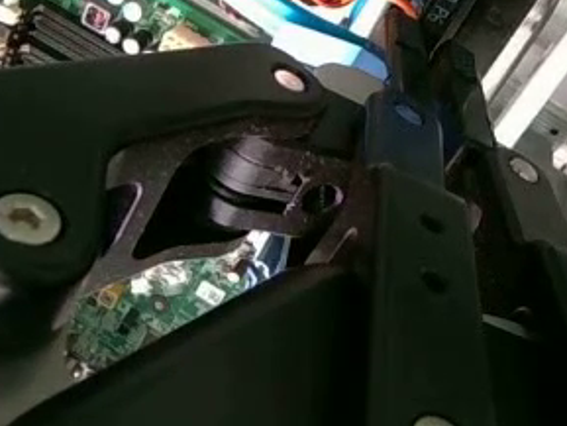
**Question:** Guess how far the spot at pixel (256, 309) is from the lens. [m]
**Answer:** 0.082 metres

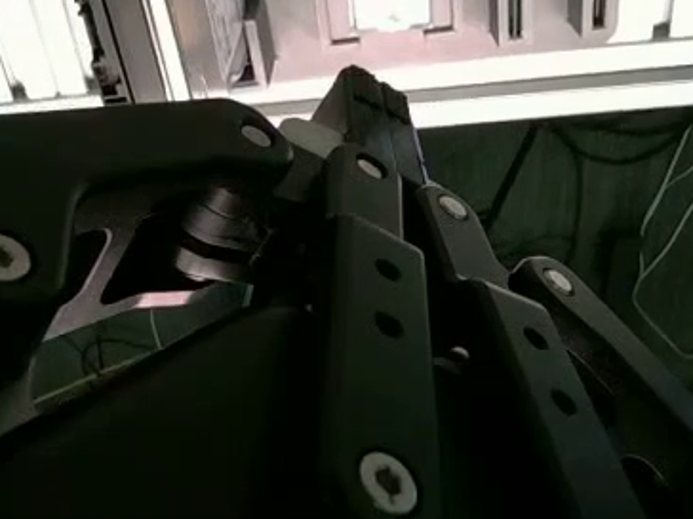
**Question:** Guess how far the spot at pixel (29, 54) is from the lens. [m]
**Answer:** 0.356 metres

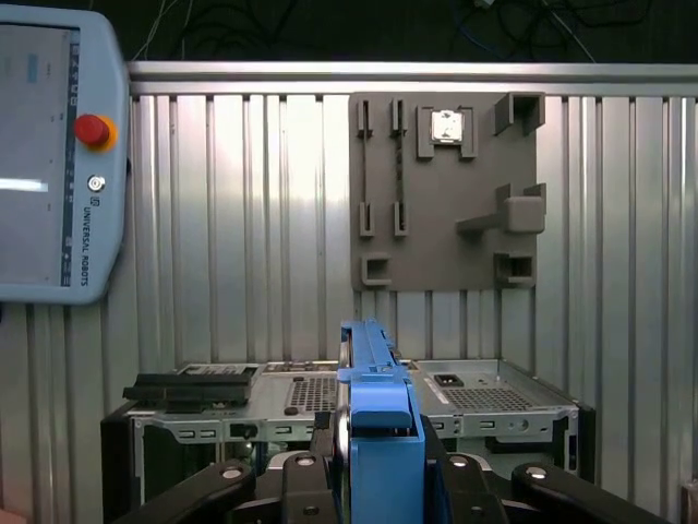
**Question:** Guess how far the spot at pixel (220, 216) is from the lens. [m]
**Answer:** 0.474 metres

